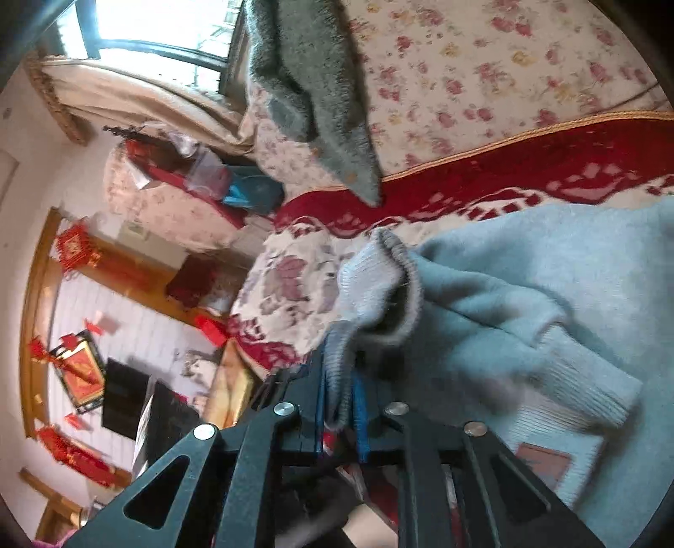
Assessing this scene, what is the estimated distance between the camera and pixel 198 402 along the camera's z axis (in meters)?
1.857

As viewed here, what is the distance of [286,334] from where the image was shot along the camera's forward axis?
24.46 inches

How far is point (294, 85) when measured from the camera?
1.361 ft

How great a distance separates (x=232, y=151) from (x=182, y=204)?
669mm

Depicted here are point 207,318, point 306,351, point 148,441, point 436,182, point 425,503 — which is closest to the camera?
point 425,503

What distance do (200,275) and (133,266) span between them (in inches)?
28.94

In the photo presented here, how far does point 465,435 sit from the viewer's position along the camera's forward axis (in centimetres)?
6.2

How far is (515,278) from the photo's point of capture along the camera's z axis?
0.154 meters

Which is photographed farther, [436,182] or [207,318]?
[207,318]

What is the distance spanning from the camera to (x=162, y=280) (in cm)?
170.4

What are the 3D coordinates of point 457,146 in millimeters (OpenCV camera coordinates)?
(191, -220, 320)

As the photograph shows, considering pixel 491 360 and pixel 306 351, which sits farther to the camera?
pixel 306 351

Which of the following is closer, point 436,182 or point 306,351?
point 436,182

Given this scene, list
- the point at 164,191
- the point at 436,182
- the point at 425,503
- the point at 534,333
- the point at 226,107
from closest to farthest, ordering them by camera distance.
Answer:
1. the point at 425,503
2. the point at 534,333
3. the point at 436,182
4. the point at 226,107
5. the point at 164,191

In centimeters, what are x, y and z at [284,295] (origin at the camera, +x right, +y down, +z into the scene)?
(-12.2, 1.3, 64.6)

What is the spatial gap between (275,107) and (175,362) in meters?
2.049

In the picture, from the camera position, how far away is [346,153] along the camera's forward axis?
0.471 m

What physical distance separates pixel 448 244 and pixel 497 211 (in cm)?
11.2

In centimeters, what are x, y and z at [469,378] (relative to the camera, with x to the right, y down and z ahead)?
(8.0, 5.2, 13.1)

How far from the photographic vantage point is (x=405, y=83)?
1.001 feet

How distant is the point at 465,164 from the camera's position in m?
0.324

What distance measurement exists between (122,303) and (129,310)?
0.272 feet

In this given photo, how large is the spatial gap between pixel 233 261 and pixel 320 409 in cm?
176.3
